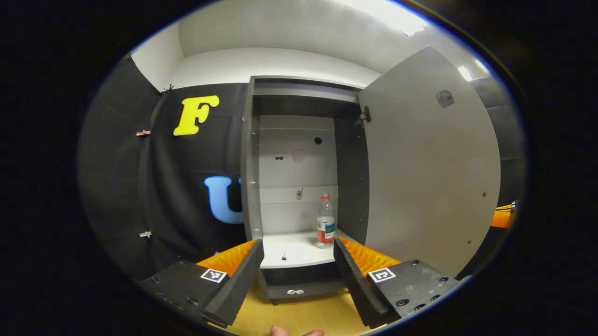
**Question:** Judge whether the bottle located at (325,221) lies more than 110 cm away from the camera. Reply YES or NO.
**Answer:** NO

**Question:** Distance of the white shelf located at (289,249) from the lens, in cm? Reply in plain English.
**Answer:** Around 44.9 cm.

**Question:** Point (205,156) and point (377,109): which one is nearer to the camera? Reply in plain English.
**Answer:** Point (377,109), by the look of it.

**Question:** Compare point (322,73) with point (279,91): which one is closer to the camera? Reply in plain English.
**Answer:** Closer: point (279,91)

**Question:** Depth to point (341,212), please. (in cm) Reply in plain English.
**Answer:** Looks like 60.9 cm.

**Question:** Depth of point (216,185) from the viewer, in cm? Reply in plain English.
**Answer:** I'd say 70.1 cm.

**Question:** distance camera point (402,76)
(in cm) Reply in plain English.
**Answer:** I'd say 22.0 cm.

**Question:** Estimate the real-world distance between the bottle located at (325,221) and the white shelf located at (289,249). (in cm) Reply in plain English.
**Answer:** ~17.0 cm

